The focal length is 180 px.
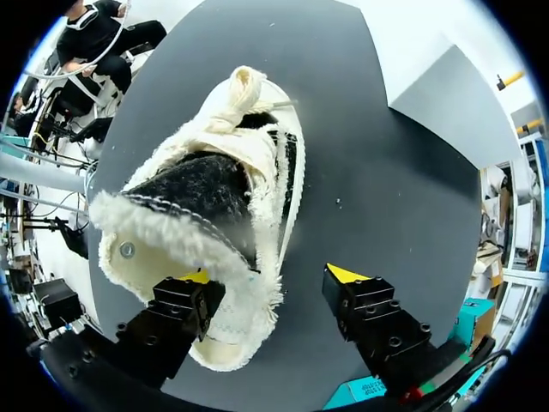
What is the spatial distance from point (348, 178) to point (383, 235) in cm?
7.3

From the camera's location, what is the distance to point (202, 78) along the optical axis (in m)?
0.170

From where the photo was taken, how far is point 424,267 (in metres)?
0.166

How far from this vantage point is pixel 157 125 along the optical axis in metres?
0.164

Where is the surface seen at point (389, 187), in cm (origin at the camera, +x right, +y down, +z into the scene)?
(12.5, -1.8, 17.0)

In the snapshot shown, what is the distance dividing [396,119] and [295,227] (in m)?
0.192

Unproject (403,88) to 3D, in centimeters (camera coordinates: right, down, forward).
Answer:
(15.6, -14.0, 14.4)

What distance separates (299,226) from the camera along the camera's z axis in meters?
0.163

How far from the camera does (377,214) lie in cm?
16.8

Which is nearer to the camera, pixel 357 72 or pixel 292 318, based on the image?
pixel 292 318

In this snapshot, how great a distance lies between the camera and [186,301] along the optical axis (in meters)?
0.064

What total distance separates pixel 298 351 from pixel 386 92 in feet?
1.136

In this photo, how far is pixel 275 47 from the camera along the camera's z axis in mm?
178

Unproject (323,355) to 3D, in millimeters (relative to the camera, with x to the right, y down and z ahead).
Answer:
(58, 180, 153)

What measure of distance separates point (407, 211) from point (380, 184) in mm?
51

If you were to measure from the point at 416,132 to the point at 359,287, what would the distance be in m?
0.230

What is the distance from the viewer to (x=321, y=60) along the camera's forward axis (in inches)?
7.05

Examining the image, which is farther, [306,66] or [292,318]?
[306,66]

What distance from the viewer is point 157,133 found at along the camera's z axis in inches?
6.42

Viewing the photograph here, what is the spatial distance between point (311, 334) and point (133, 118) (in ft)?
1.113
